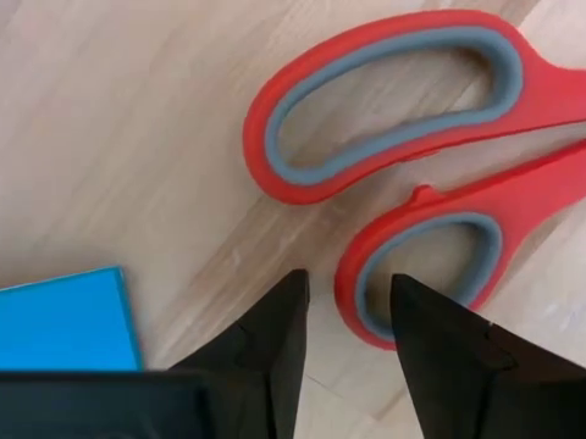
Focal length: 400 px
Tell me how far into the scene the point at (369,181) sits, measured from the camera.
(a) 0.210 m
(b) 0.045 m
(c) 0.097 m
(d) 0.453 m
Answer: c
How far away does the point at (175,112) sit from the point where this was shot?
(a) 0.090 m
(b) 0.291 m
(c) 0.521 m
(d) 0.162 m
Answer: a
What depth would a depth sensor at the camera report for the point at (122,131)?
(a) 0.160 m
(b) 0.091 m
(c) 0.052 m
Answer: b
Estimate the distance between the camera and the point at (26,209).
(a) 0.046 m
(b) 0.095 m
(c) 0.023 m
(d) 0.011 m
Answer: b
